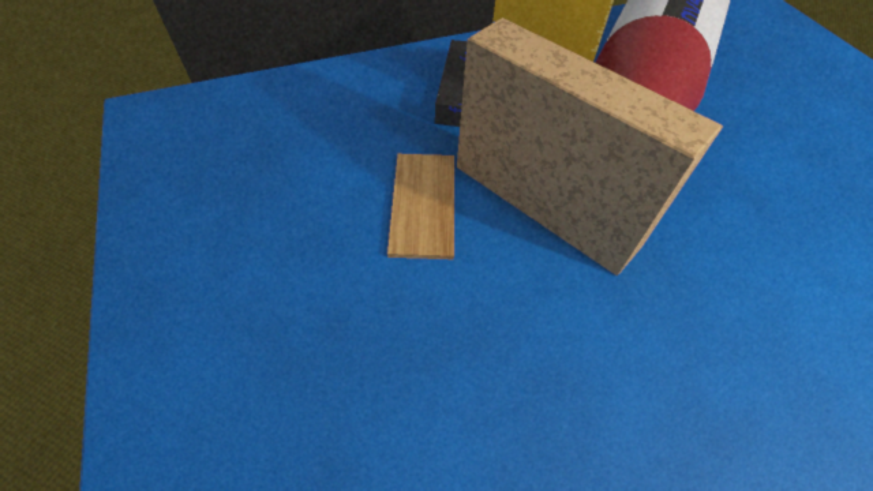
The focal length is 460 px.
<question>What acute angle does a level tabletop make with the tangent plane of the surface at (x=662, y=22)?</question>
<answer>9°</answer>
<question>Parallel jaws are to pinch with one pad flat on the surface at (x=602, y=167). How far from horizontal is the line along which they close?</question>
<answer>0°</answer>
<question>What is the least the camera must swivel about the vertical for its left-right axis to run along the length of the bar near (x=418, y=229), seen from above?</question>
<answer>89°</answer>
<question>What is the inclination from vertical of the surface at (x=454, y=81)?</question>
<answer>90°</answer>
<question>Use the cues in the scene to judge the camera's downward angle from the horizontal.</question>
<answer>55°</answer>
